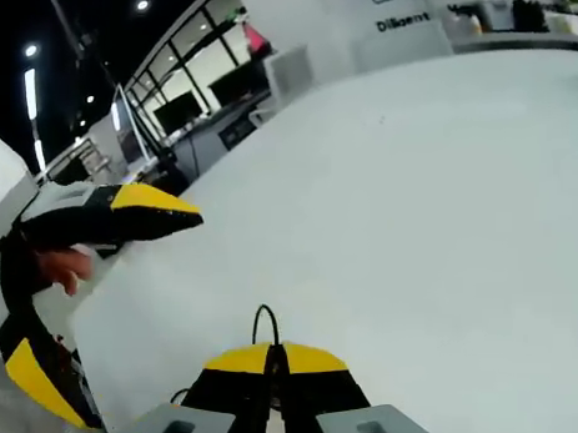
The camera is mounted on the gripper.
the spot at pixel 360,66 distance from viewpoint: 3.4 feet.
the spot at pixel 373,14 range from camera: 5.7 feet.
range to the spot at pixel 207,53: 10.5 feet.
closer: the spot at pixel 181,77 or the spot at pixel 388,51: The spot at pixel 388,51.
point-to-point distance the spot at pixel 132,260–the spot at pixel 207,53: 12.5 feet.
